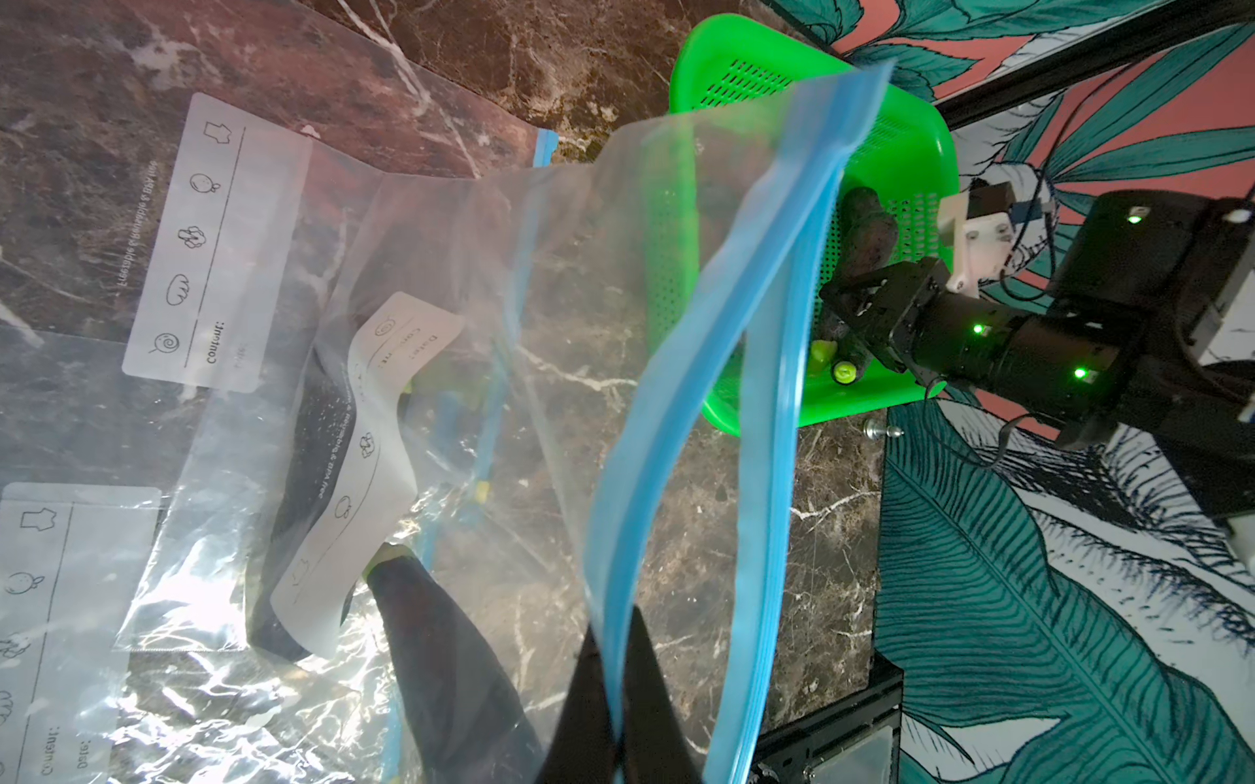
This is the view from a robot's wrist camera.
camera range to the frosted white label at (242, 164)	0.236 m
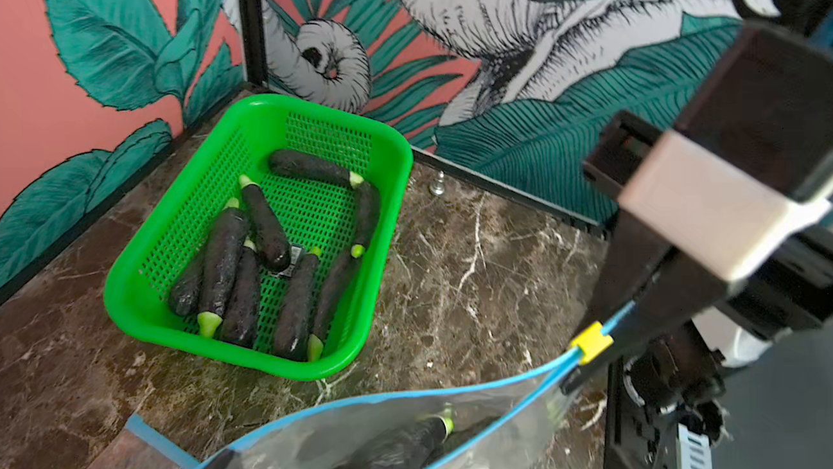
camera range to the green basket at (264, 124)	0.653 m
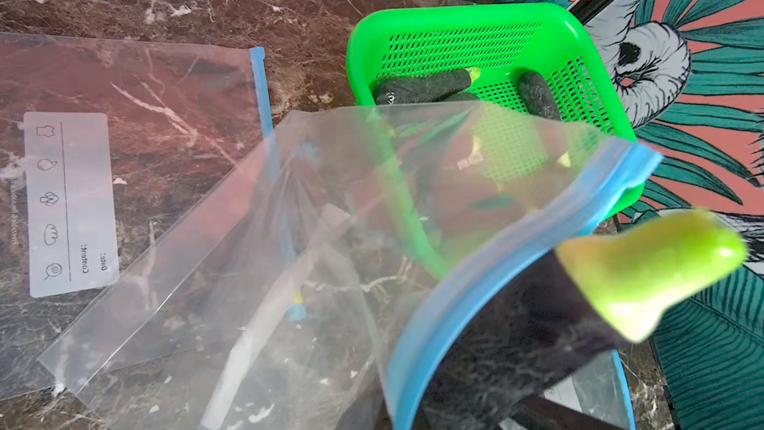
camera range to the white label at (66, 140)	0.285 m
